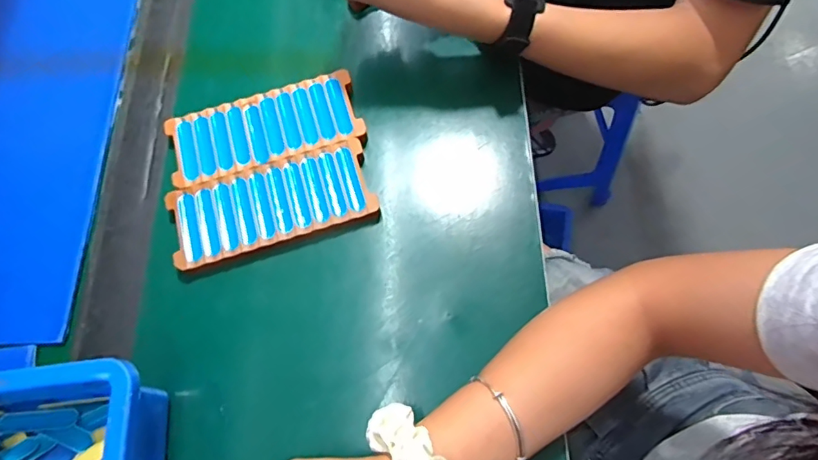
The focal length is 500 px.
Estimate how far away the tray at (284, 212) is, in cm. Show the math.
Edge pixels: (172, 255), (375, 194)
Actual span ≈ 18.3 cm
Span in the image = √((375 - 172)² + (255 - 194)²) = 212 px
Distance from the camera = focal length · actual span / span in the image = 500 · 18.3 / 212 = 43.2 cm
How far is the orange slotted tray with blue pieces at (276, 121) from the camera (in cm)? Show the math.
Edge pixels: (172, 173), (364, 121)
Actual span ≈ 18.3 cm
Span in the image = √((364 - 172)² + (173 - 121)²) = 199 px
Distance from the camera = focal length · actual span / span in the image = 500 · 18.3 / 199 = 46.0 cm
